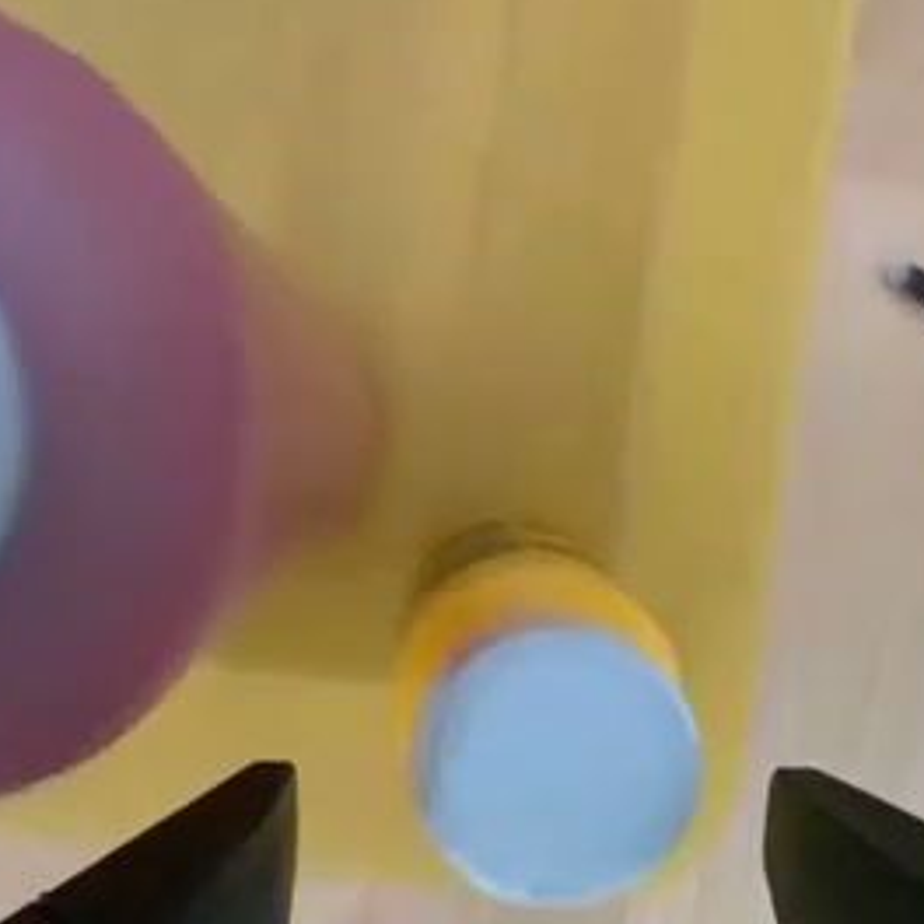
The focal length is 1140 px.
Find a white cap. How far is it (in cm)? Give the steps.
Pixel: (558, 754)
Edges: (421, 768), (701, 768)
Span in the image = 701 - 421 = 280 px
Physical span ≈ 2.6 cm
Depth = focal length × physical span / span in the image = 1140 × 2.6 / 280 = 10.6 cm
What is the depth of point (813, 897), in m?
0.095
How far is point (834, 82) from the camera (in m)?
0.189
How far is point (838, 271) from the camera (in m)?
0.194
